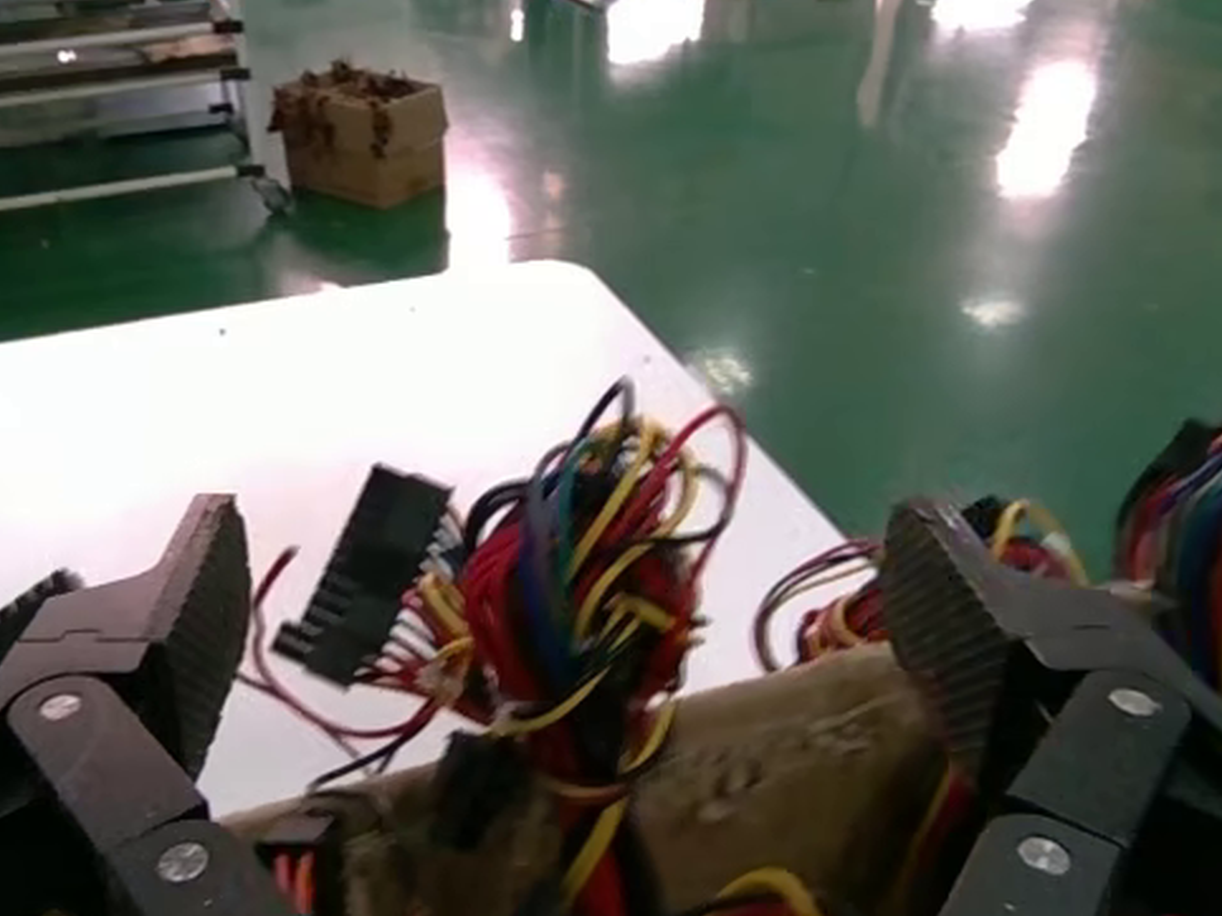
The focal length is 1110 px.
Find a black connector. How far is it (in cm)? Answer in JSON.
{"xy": [398, 525], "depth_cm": 25.3}
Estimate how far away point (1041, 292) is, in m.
2.52
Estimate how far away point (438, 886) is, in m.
0.21
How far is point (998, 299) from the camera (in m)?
2.50
